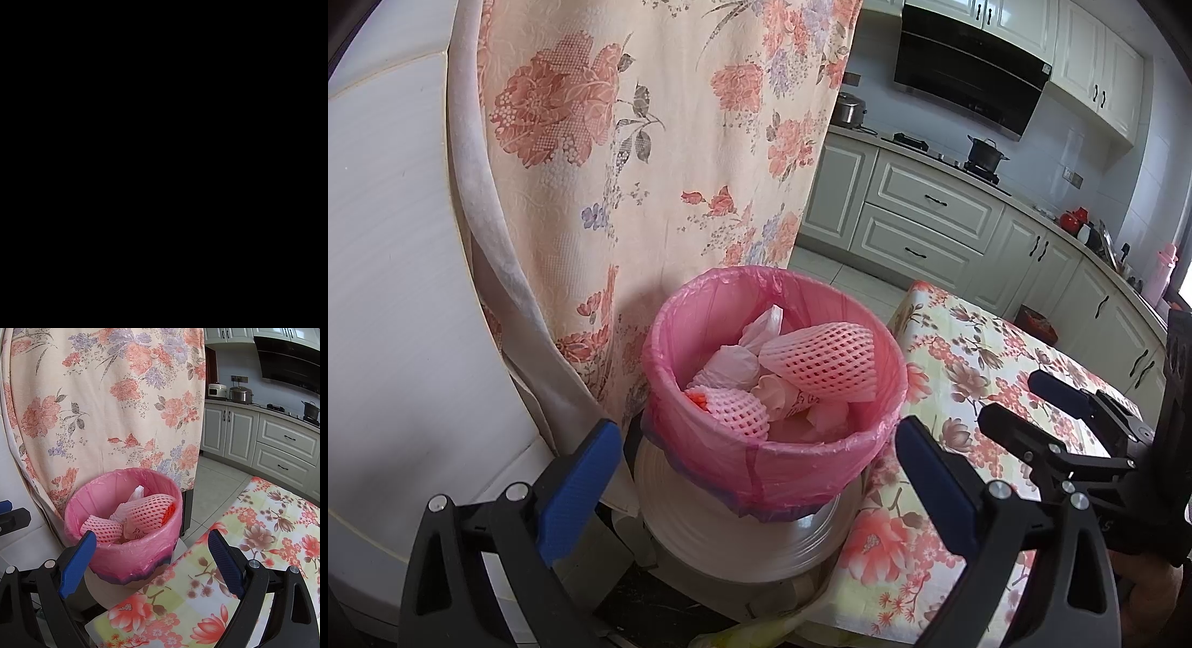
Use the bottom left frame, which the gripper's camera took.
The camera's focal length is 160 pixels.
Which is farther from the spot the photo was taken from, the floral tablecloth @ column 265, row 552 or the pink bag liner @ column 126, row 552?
floral tablecloth

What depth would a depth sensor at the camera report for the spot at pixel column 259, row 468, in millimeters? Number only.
1496

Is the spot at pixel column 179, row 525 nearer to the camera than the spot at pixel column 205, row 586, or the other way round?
spot at pixel column 205, row 586

